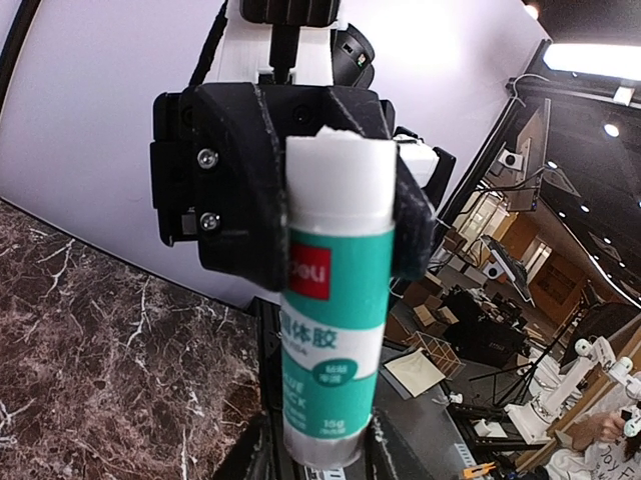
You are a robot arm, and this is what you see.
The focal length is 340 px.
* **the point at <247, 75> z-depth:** 130 millimetres
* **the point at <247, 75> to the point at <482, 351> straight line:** 3759 millimetres
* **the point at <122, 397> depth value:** 364 millimetres
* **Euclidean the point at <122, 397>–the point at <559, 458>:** 1072 millimetres
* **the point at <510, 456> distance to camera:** 711 millimetres
